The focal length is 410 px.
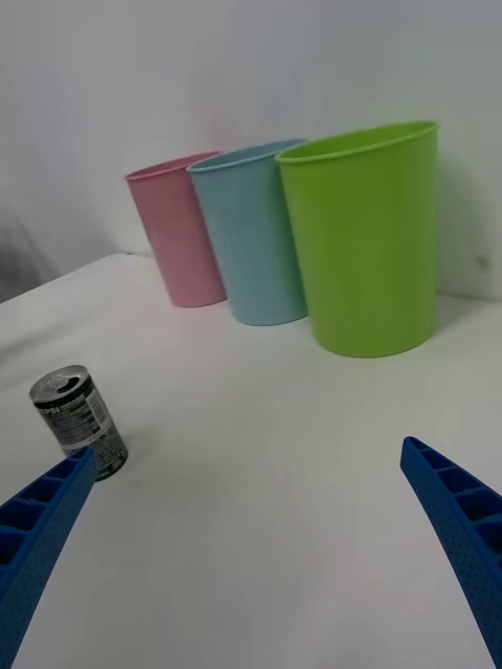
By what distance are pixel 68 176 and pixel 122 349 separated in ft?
2.501

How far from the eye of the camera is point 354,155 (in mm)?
358

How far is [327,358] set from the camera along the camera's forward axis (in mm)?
487

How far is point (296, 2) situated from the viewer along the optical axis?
1.602ft

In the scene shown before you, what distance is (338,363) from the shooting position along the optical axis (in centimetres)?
47.4

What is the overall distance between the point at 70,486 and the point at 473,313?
0.510m

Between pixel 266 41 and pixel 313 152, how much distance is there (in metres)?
0.189

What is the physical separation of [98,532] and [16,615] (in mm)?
282

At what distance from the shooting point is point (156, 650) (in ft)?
0.824

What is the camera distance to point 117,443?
0.394m

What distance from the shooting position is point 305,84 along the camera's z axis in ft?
1.748

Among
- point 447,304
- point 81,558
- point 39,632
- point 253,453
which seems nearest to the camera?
point 39,632

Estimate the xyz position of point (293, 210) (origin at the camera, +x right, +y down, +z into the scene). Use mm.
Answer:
(49, -135, 436)

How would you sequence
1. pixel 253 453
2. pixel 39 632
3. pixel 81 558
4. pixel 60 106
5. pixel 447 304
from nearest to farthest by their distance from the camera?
pixel 39 632
pixel 81 558
pixel 253 453
pixel 447 304
pixel 60 106

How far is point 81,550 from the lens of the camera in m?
0.327

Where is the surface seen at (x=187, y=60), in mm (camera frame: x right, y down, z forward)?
(-93, -439, 642)

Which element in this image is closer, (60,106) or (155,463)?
(155,463)

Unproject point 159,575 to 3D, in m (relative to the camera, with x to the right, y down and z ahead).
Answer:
(-0.063, 0.172, 0.294)

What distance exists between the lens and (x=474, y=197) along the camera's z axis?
470mm

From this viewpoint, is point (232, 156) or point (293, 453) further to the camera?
point (232, 156)

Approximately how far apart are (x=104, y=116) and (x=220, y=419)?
0.767 meters

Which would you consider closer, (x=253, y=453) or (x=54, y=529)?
(x=54, y=529)

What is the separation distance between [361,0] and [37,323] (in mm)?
742
